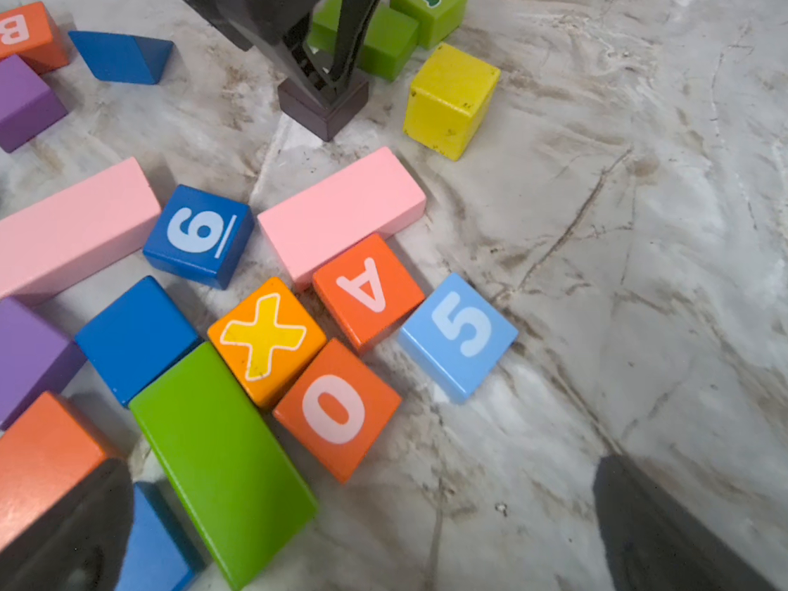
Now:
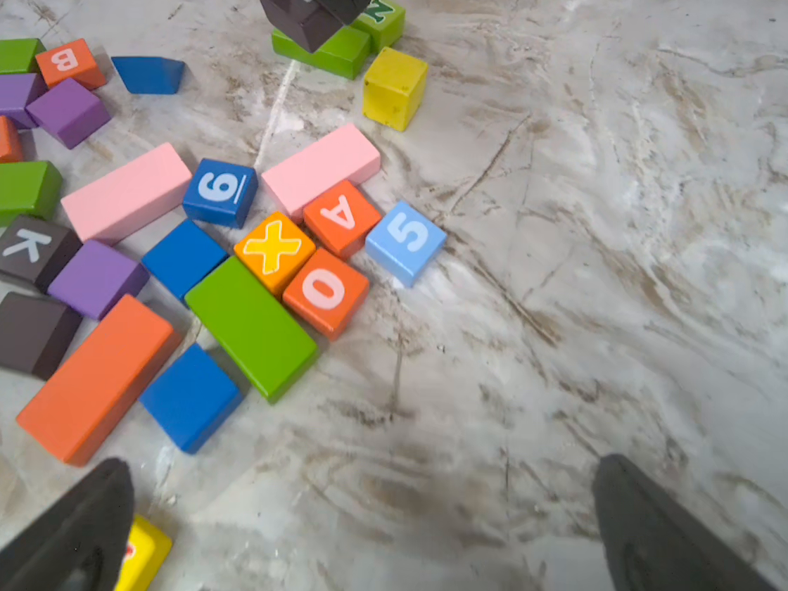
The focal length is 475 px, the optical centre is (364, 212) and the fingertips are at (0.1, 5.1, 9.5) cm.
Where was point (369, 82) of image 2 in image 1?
[417, 93]
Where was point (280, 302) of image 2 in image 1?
[267, 423]
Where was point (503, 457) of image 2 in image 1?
out of view
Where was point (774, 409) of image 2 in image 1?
out of view
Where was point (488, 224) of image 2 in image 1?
[572, 310]
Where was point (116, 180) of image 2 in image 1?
[56, 209]
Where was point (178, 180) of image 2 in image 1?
[141, 216]
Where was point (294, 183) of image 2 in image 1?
[302, 235]
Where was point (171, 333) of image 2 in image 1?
[102, 460]
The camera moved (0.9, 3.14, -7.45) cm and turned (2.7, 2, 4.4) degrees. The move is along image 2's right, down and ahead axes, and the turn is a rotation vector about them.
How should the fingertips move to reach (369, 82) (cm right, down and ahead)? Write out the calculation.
Same point in image 1: (417, 93)
Lens distortion: small, but non-square pixels can throw off triangulation
Estimated depth ≈ 27.0 cm
Right of the camera ≈ 0.3 cm
Down from the camera ≈ -6.9 cm
From the fingertips = (right, down, depth) - fingertips = (0.3, -6.9, 27.0) - (0.1, 5.1, 9.5) = (0.2, -12.0, 17.5) cm
Between the fingers? no
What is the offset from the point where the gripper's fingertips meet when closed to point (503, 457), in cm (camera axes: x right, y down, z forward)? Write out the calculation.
Same point in image 1: out of view, so can't triangulate
Estimated depth ≈ 19.9 cm
Right of the camera ≈ 5.8 cm
Down from the camera ≈ 9.6 cm
From the fingertips = (right, down, depth) - fingertips = (5.8, 9.6, 19.9) - (0.1, 5.1, 9.5) = (5.7, 4.5, 10.4) cm
Between the fingers? no
